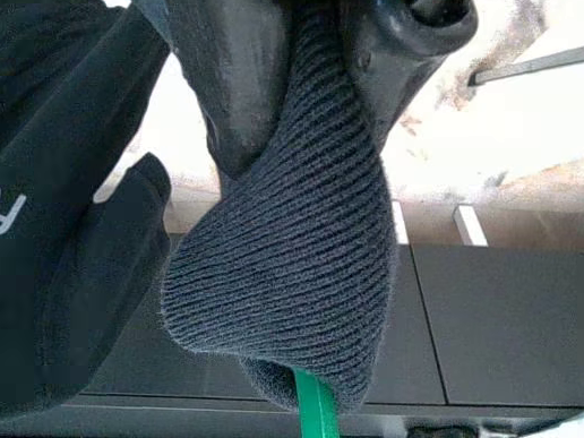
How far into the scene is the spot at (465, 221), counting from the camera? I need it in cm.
109.3 cm.
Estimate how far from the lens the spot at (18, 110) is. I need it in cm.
36.0 cm.
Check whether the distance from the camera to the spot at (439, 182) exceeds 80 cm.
Yep.
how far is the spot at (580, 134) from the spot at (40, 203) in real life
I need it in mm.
1072 mm.
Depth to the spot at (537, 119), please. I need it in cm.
96.0 cm.
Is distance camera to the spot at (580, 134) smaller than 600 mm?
Nope.
